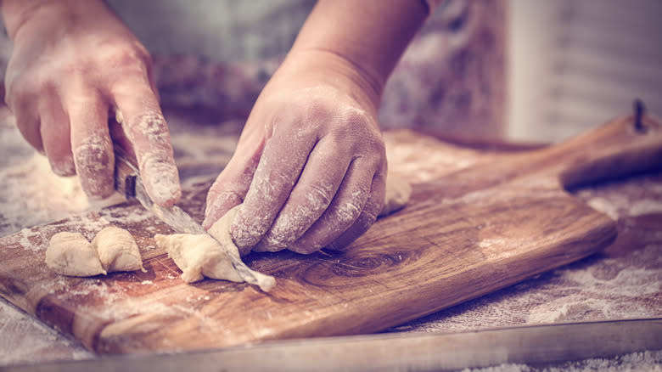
> Tell me the distance from the viewpoint to the gnocchi piece located at (73, 256). Report lengths in centimeters.
Approximately 35 centimetres.
> Depth to the knife located at (169, 214), please. Report lengths in centimeters.
Approximately 40 centimetres.
> Please compute the straight-line distance between the knife located at (169, 214) and the dough located at (220, 261). Report lengths in centimeters.
Approximately 6 centimetres.
